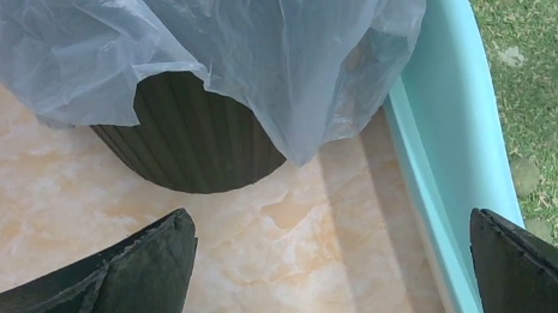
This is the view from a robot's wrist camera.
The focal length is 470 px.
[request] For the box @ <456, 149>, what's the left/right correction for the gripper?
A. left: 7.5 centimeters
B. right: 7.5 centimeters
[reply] B
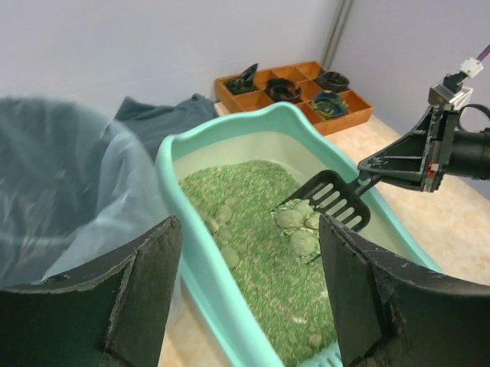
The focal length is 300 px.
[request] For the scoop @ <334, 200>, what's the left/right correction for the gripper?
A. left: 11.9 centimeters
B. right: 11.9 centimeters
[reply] B
